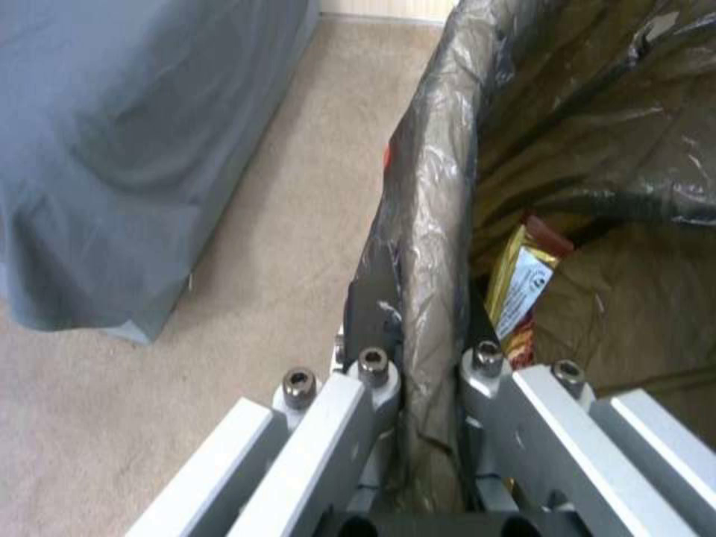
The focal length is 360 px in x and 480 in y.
<question>What's the camera's distance to point (101, 182)?</question>
<answer>0.383 m, roughly.</answer>
<question>the depth at point (412, 56)?</question>
<answer>It's roughly 0.867 m from the lens.</answer>
<question>distance from camera to point (291, 350)?</question>
<answer>Roughly 0.557 m.</answer>
<question>By how much does the camera's distance to point (203, 412) exceed its distance to point (63, 112)?</question>
<answer>I'd say 0.162 m.</answer>
<question>Point (112, 213) closer than 0.97 m to the lens? Yes or no?</question>
<answer>Yes</answer>
<question>Along the viewing direction, how far away is point (85, 294)?</question>
<answer>0.408 m, roughly.</answer>
